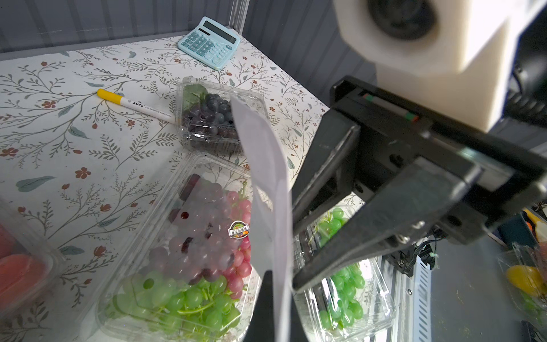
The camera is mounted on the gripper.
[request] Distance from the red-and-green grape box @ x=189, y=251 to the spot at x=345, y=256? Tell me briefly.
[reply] distance from the spot at x=345, y=256 to the red-and-green grape box @ x=189, y=251 is roughly 7.6 in
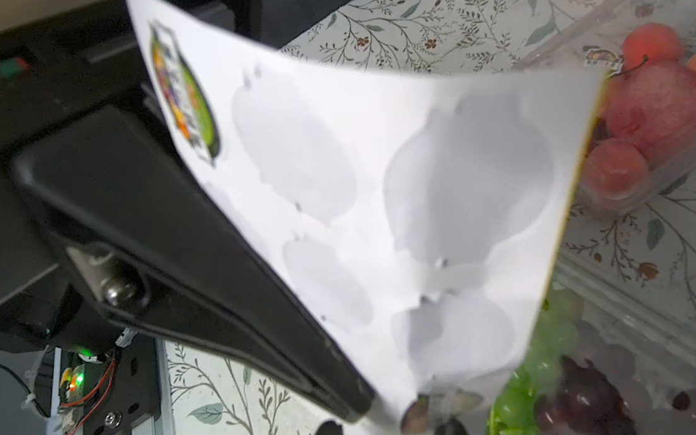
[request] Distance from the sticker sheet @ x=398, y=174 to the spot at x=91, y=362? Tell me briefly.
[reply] distance from the spot at x=91, y=362 to the sticker sheet @ x=398, y=174 is roughly 17.8 in
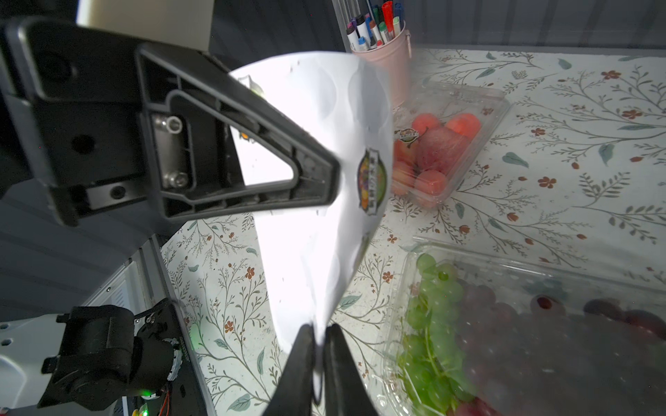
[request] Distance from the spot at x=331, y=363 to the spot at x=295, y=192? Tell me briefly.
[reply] distance from the spot at x=295, y=192 to the spot at x=331, y=363 is roughly 2.0 in
